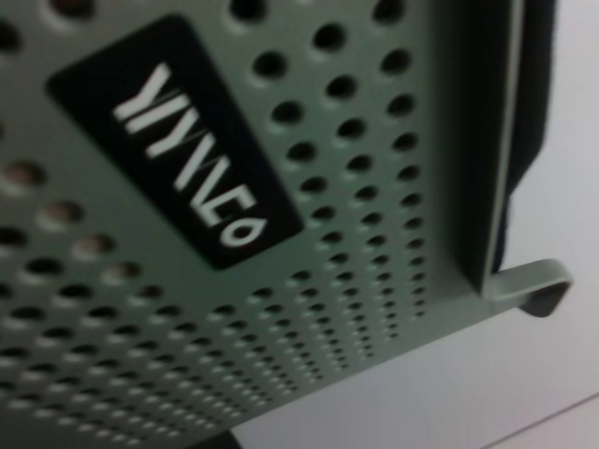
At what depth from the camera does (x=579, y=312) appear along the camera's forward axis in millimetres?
478

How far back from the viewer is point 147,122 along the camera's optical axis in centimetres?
8.7

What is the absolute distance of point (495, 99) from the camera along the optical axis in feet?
0.359

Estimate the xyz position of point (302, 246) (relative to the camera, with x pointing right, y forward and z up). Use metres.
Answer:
(0.002, 0.127, -0.004)

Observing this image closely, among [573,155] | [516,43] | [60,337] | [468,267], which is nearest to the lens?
[516,43]

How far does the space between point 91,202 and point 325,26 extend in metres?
0.047

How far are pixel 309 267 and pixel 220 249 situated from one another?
2.7 centimetres

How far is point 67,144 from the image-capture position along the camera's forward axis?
0.085 metres

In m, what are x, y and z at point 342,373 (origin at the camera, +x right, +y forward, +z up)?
(0.018, 0.213, -0.055)

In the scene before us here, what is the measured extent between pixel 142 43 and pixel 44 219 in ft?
0.116

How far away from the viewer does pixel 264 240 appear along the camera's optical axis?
0.120 m

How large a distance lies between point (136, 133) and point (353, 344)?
4.87 inches

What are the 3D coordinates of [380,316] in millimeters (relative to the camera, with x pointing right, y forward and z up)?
(27, 178, -28)

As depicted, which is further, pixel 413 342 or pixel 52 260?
pixel 413 342

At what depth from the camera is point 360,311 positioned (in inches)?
6.61

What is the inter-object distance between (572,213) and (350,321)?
1.053 ft

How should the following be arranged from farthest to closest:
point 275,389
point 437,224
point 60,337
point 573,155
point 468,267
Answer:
point 573,155 → point 275,389 → point 468,267 → point 437,224 → point 60,337

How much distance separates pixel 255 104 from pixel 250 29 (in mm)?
13

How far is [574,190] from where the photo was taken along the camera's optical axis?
419 millimetres

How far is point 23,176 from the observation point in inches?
3.44

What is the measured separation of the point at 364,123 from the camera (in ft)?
0.346

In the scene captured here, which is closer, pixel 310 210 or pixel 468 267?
pixel 310 210

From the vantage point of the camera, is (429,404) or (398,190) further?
(429,404)
